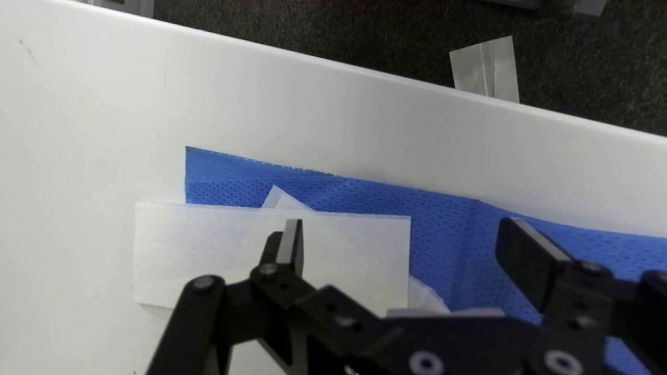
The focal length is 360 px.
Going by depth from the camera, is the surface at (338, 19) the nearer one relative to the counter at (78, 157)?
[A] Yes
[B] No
B
